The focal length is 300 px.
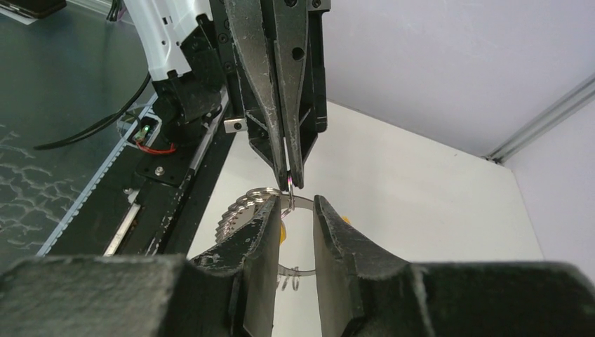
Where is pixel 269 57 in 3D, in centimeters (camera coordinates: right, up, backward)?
(-1.9, 6.7, -18.2)

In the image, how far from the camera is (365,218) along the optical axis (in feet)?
1.828

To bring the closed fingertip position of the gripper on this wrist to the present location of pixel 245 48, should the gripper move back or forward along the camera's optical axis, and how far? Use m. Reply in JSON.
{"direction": "forward", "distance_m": 0.030}

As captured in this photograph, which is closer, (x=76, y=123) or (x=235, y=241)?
(x=235, y=241)

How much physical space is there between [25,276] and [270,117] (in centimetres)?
14.5

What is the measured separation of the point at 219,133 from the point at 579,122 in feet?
2.549

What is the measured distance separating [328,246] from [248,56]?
13.3 centimetres

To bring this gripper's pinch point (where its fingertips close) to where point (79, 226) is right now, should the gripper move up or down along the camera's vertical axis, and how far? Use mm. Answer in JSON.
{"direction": "down", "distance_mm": 60}

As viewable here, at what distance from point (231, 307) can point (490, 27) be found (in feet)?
2.449

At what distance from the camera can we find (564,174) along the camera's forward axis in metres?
0.656

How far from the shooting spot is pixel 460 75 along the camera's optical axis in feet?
2.267

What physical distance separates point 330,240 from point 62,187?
0.476 meters

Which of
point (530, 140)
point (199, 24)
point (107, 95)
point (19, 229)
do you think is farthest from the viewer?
point (530, 140)

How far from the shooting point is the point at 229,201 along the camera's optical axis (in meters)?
0.493

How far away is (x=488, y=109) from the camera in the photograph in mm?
746

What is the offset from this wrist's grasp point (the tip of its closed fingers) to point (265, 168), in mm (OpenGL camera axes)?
(-61, 17, -403)

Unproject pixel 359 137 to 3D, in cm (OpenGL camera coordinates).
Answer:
(13.4, 6.9, -67.9)

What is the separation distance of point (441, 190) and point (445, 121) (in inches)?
8.96

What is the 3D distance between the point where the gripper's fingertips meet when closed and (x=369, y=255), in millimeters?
72

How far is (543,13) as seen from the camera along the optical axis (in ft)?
1.869

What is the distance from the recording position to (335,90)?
77.7 centimetres

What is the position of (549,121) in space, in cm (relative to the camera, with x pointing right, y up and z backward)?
(59.8, 11.2, -71.7)

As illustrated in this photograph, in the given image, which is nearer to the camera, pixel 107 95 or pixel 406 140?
pixel 107 95

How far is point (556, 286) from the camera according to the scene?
3.2cm

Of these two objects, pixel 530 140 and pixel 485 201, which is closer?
pixel 485 201

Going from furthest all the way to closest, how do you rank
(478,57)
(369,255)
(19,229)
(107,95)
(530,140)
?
1. (530,140)
2. (478,57)
3. (107,95)
4. (19,229)
5. (369,255)

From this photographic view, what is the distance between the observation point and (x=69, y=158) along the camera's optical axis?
0.446m
